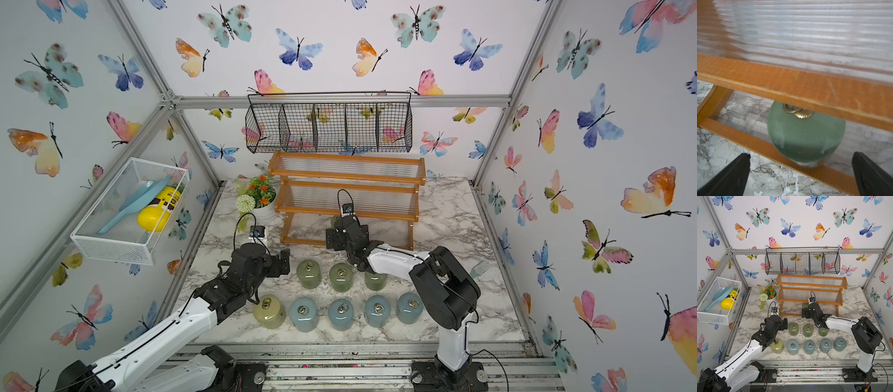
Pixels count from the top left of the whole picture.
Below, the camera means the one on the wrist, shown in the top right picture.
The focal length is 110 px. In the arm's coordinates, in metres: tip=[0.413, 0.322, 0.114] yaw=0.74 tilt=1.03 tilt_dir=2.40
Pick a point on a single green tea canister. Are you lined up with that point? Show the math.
Single green tea canister: at (805, 134)
Spot straight below the gripper: (804, 160)
Error right in the image: about 0.002 m
Error up in the image: about 0.018 m
Image right, in the arm's axes = (cos(yaw), sin(yaw)) = (cos(0.74), sin(0.74)) = (0.738, 0.674)
Image up, in the arm's axes = (-sin(yaw), cos(yaw)) = (-0.674, 0.738)
Move = error right * image right + error up * image up = 0.002 * (0.738, 0.674) + 0.018 * (-0.674, 0.738) = (-0.011, 0.015) m
Goal = tip + move = (0.413, 0.322) + (-0.011, 0.015) = (0.402, 0.337) m
Distance to move = sqrt((-0.011)^2 + 0.015^2) = 0.019 m
Lined up (within 0.02 m)? 0.019 < 0.02, so yes
